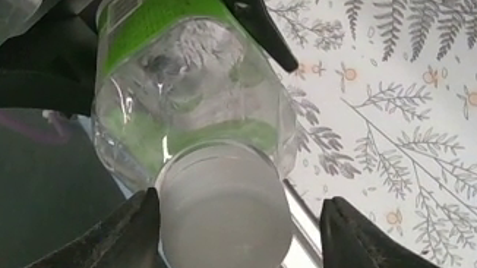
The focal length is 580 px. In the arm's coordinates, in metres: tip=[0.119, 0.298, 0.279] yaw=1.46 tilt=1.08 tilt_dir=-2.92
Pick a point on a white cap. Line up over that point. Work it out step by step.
White cap: at (221, 194)
Going straight down, the gripper lands at: (239, 203)
Offset right in the image ≈ 0.006 m (measured in the arm's xy plane; from this camera angle, the point appears left of the landing spot)
Offset up in the image ≈ 0.003 m
Image right, in the arm's axes = (cos(yaw), sin(yaw)) = (cos(1.46), sin(1.46)) = (0.111, 0.994)
Image up, in the arm's axes = (-sin(yaw), cos(yaw)) = (-0.994, 0.111)
Move = offset right × image right + offset up × image up = 0.006 × (0.111, 0.994) + 0.003 × (-0.994, 0.111) = (-0.002, 0.006) m
New position = tip + move = (0.119, 0.298) + (-0.002, 0.006) = (0.117, 0.304) m
Distance to move = √((-0.002)² + 0.006²) = 0.006 m
Lined up before the move (within 0.02 m)? 0.006 < 0.02, so yes
